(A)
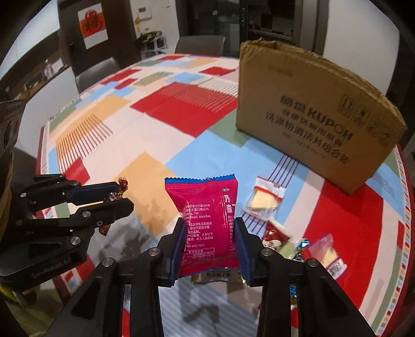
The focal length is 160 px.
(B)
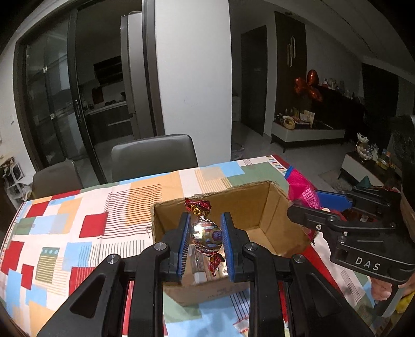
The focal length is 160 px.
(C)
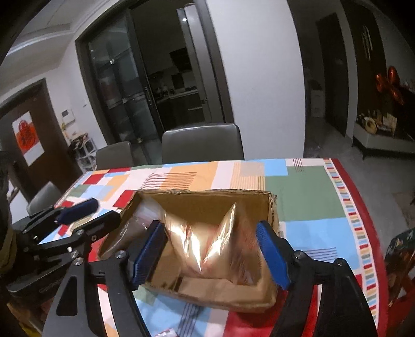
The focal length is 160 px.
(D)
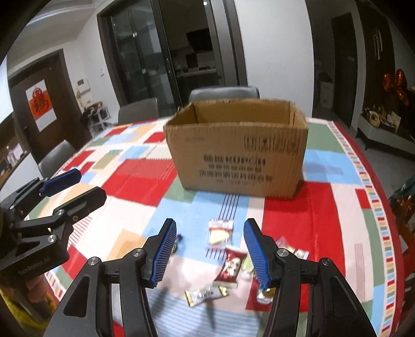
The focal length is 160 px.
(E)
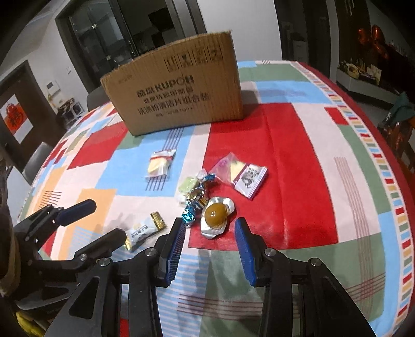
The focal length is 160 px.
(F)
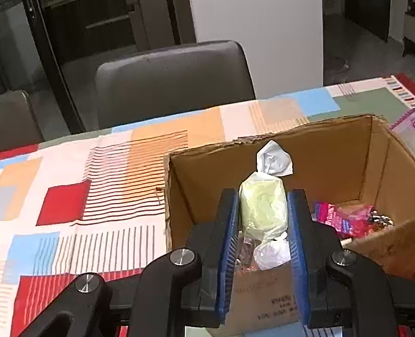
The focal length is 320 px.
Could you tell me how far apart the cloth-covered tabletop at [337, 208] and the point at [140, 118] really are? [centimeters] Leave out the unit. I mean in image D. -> 102.1
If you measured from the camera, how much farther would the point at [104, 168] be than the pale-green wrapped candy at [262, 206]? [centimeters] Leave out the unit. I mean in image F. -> 45.7
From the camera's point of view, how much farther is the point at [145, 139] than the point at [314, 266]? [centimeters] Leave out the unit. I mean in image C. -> 164.8
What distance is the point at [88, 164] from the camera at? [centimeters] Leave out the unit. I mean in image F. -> 59.5
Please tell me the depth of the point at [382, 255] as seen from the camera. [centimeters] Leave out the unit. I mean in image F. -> 22.3
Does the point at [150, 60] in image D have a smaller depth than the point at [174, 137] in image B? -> No.
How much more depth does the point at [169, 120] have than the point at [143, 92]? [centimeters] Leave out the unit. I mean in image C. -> 202.6
